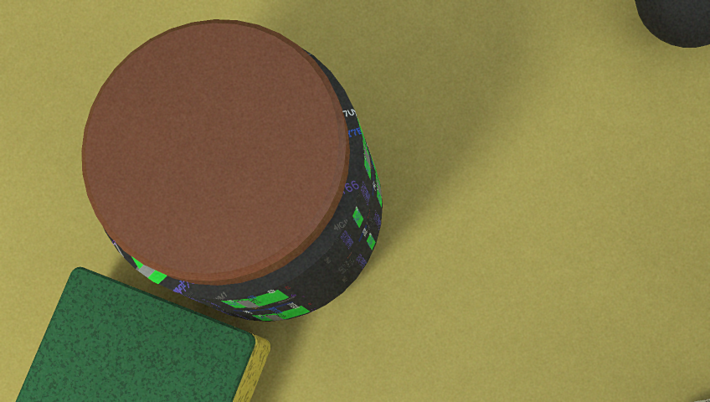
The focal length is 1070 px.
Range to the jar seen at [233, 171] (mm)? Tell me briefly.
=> It's about 324 mm away.
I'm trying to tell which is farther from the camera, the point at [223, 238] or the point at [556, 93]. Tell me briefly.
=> It's the point at [556, 93].
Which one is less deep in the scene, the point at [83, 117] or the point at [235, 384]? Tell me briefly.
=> The point at [235, 384], it seems.
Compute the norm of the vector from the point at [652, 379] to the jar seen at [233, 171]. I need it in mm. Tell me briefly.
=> Roughly 184 mm in a straight line.
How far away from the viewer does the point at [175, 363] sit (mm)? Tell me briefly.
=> Roughly 383 mm from the viewpoint.
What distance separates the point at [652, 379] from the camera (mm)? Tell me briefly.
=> It's about 402 mm away.
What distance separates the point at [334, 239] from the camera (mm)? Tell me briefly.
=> It's roughly 336 mm from the lens.
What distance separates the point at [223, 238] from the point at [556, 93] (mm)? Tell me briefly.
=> I'd say 170 mm.
